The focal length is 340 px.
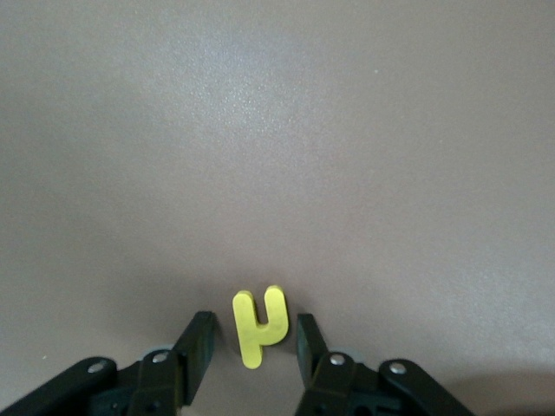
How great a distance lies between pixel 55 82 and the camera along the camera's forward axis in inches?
6.42

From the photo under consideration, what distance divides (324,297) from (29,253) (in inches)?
5.62

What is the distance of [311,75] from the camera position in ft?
0.53

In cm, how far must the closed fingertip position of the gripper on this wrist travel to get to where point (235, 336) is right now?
1.2

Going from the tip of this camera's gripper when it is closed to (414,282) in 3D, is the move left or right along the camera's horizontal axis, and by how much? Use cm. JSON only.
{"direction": "right", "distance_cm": 7.4}

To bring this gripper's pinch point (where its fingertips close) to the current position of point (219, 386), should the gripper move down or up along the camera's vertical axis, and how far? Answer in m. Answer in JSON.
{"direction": "down", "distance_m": 0.023}

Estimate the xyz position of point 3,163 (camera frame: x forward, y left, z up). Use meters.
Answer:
(0.162, 0.134, 0.022)

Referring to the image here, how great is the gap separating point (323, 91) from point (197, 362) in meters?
0.13

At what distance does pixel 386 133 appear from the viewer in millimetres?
160

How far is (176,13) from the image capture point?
16.4 cm

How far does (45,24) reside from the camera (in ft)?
0.54

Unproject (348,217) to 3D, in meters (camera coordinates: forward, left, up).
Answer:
(0.159, -0.032, -0.004)

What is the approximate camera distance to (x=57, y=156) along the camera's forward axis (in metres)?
0.16

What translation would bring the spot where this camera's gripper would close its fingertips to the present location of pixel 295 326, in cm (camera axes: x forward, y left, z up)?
(-0.6, -1.8, 0.5)

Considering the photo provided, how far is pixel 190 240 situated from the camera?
0.16 metres

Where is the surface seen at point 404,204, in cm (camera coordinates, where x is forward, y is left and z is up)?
(15.9, -5.9, 0.2)

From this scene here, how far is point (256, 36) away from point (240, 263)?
4.32 inches

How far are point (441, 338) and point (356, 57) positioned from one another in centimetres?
13.9

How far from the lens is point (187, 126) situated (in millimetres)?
161

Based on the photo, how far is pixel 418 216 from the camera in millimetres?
158

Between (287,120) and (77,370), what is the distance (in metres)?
0.13

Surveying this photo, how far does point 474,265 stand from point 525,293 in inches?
1.06
